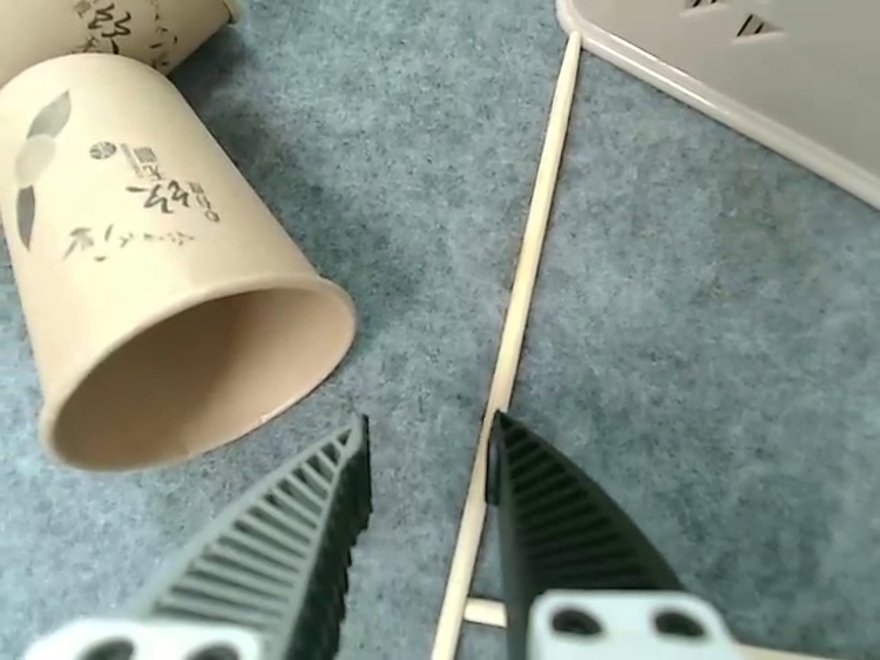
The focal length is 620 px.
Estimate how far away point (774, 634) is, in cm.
14.3
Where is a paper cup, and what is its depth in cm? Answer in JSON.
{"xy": [245, 322], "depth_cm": 15.9}
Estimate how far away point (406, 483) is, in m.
0.154
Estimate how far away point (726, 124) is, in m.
0.162
